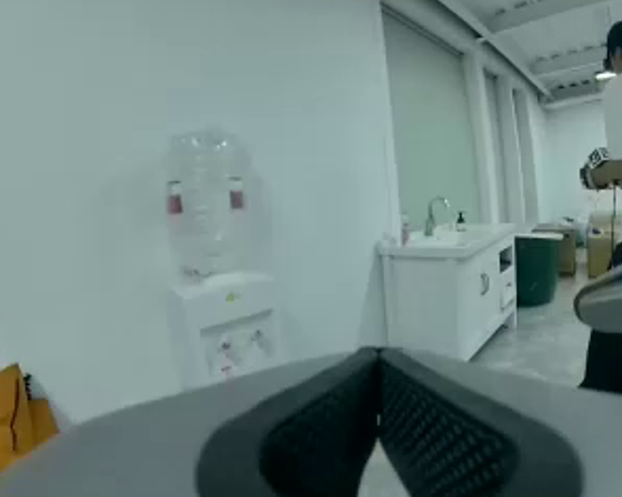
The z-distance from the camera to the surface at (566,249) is 2.949 meters.
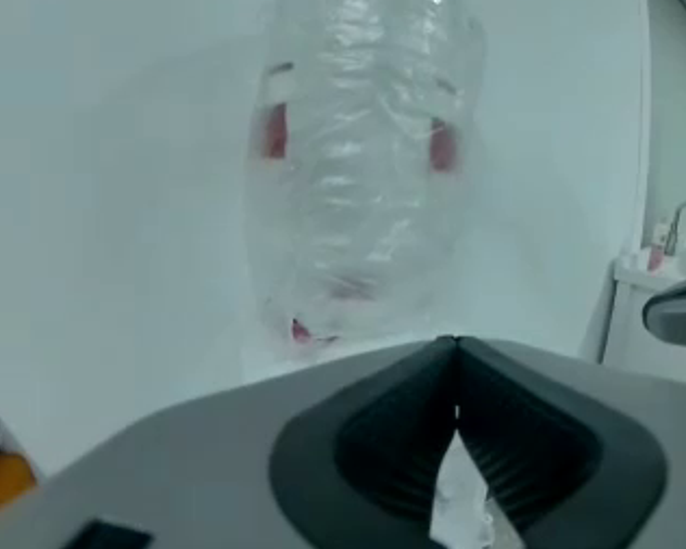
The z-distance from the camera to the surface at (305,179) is 0.309 meters.
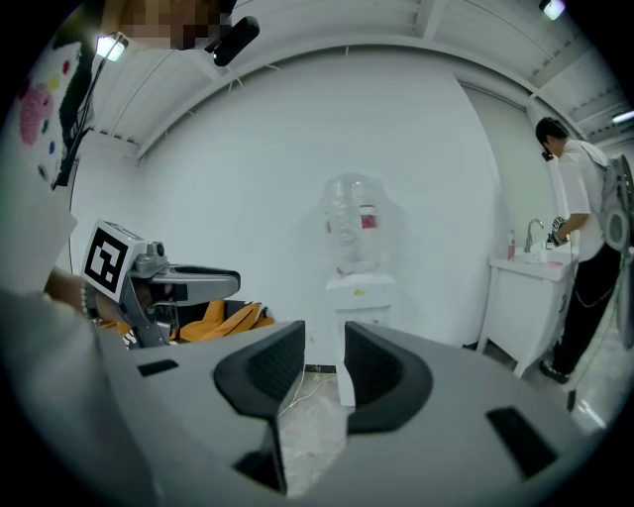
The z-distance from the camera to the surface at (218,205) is 1.043 meters.
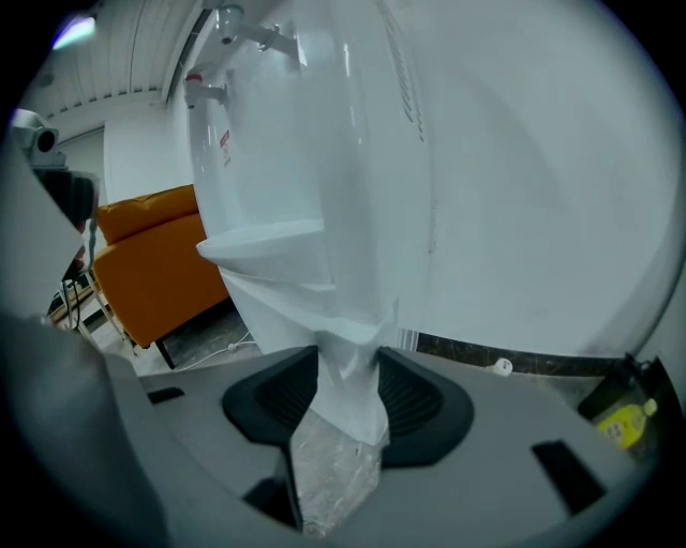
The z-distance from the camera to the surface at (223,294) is 0.640 meters.
